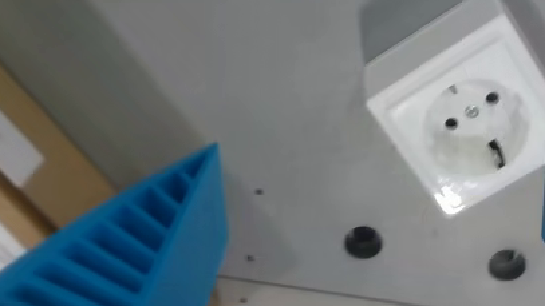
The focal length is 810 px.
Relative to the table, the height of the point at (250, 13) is 0 in.
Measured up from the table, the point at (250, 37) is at 0 in.
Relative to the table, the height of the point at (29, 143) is 1 in.
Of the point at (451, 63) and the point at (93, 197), the point at (451, 63) is higher.
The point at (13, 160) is 2 in above the table.
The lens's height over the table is 13 in.
